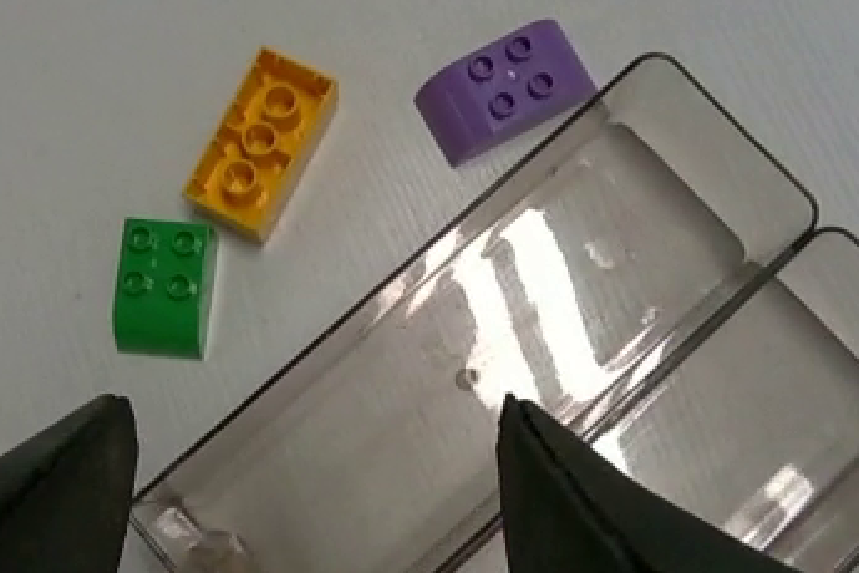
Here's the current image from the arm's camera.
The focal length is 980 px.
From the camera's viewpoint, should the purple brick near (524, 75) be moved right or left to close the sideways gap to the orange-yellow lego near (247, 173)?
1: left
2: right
1
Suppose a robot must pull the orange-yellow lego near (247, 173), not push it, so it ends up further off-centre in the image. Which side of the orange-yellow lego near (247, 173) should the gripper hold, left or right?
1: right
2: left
2
